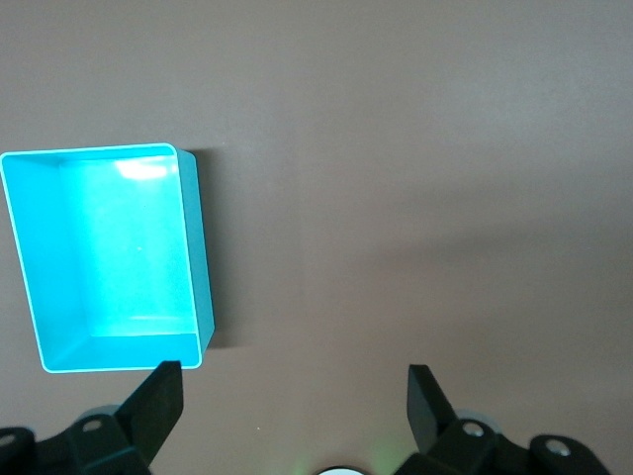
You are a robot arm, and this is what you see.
Q1. Could you estimate how far the empty bin at (198, 248) is from the camera? (Unit: mm) A rough figure will do.
A1. About 583 millimetres.

Q2. How much distance separates the camera from point (557, 105)? (Unit: mm) A rough figure will do.
A2. About 573 millimetres.

Q3. Find the depth of point (201, 381). (Unit: mm) A rough figure will do.
A3. About 670 millimetres.

Q4. How far is the empty bin at (198, 248) away from point (527, 364)? (Unit: mm) A rough figure will do.
A4. About 583 millimetres.

Q5. Tell me the distance from the viewpoint to point (554, 178). (Unit: mm) A rough figure will do.
A5. About 593 millimetres.

Q6. At what distance from the camera does point (313, 18) appear? (Unit: mm) A rough figure will do.
A6. About 555 millimetres.

Q7. So how far away from us is point (306, 384) in this picture? (Unit: mm) A rough figure will do.
A7. About 668 millimetres.

Q8. Under 300 millimetres from the camera, point (375, 301)?
A8. Nope.

